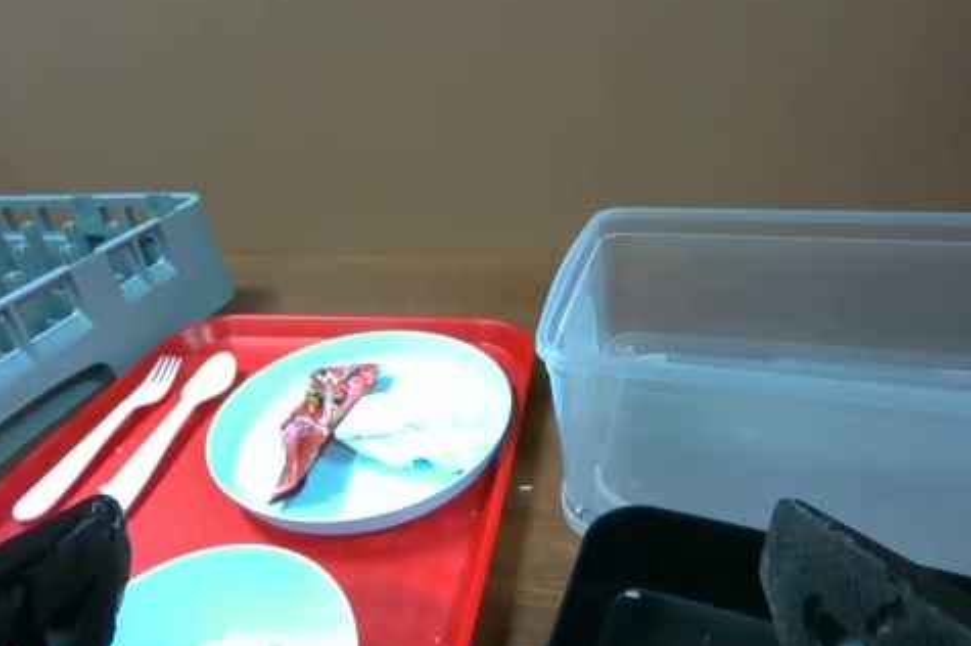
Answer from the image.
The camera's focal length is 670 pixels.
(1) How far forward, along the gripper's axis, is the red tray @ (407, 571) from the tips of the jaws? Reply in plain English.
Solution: Ignoring sideways offset, the red tray is ahead of the fingertips along the tool axis by 6.2 inches.
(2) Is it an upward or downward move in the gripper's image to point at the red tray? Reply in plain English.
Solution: In my own camera frame, to point at the red tray I have to go down.
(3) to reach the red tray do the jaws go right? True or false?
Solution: false
